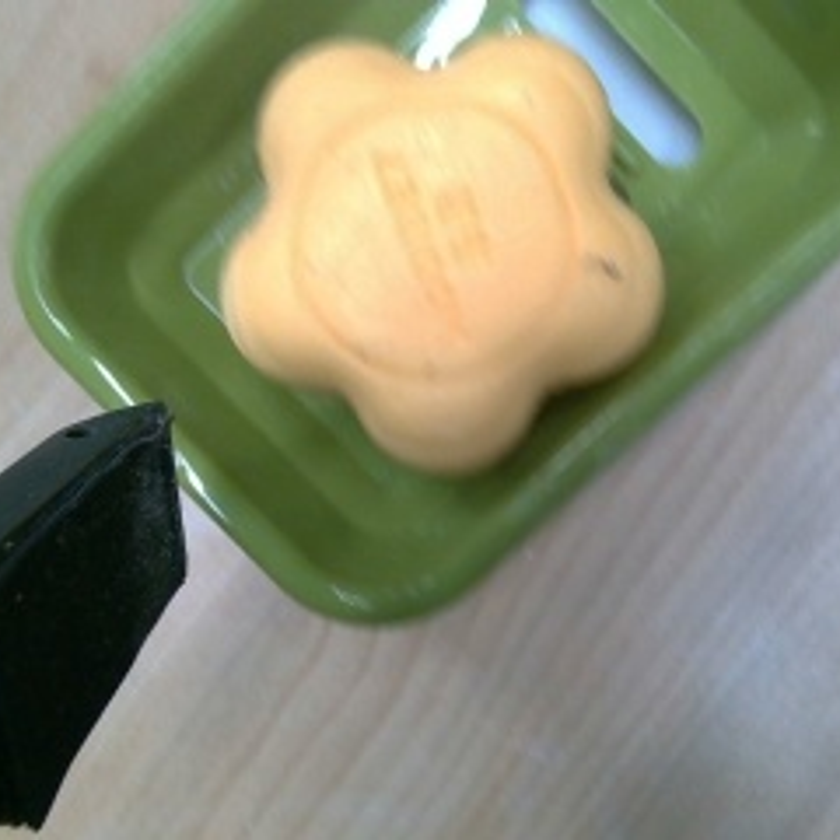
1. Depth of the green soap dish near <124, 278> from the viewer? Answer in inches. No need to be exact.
It's about 5 inches away.
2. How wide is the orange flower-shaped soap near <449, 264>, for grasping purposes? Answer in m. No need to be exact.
I'd put it at 0.06 meters.
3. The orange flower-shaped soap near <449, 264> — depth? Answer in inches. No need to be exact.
Roughly 4 inches from the viewpoint.
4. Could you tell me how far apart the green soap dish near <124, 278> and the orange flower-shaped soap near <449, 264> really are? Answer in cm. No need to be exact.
Roughly 6 centimeters.
